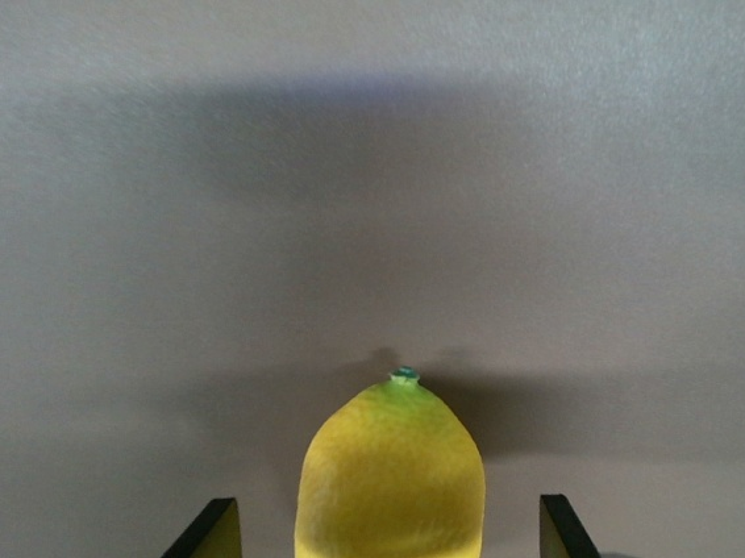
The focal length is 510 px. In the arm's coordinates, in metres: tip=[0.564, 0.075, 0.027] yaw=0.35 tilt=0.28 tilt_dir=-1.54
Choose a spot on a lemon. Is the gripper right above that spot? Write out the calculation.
Lemon: pixel (392, 479)
Where the gripper would land: (391, 503)
Gap right in the picture ≈ 0.004 m
Gap up in the picture ≈ 0.026 m
Picture right, in the arm's axes = (cos(yaw), sin(yaw)) = (cos(0.35), sin(0.35)) = (0.939, 0.343)
Picture up, in the arm's axes = (-sin(yaw), cos(yaw)) = (-0.343, 0.939)
Move = gap right × picture right + gap up × picture up = 0.004 × (0.939, 0.343) + 0.026 × (-0.343, 0.939) = (-0.005, 0.026) m
New position = tip + move = (0.564, 0.075) + (-0.005, 0.026) = (0.559, 0.101) m
Length of the move = √((-0.005)² + 0.026²) = 0.026 m
Lined up (within 0.02 m)? 0.026 ≥ 0.02, so no
